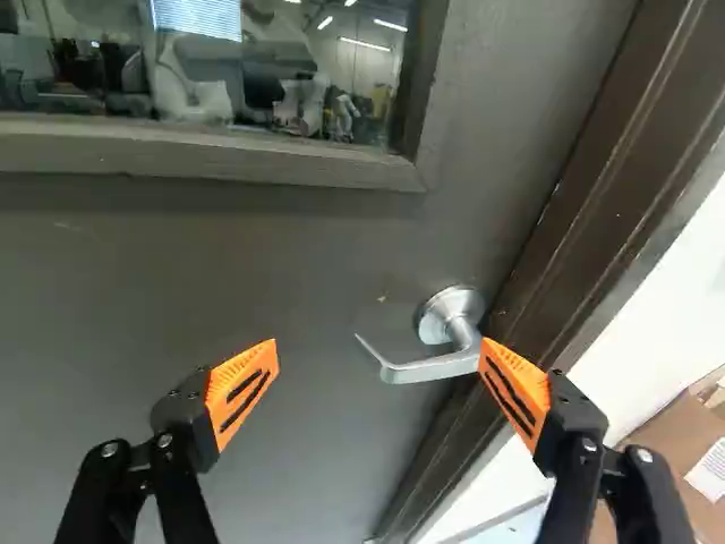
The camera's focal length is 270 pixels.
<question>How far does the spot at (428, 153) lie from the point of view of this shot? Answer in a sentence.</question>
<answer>It's about 0.193 meters away.</answer>
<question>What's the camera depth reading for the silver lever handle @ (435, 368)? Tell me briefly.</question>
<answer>Maybe 0.249 meters.</answer>
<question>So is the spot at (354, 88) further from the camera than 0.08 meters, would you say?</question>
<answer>yep</answer>
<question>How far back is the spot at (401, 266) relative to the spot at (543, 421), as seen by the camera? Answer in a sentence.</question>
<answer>I'd say 0.139 meters.</answer>
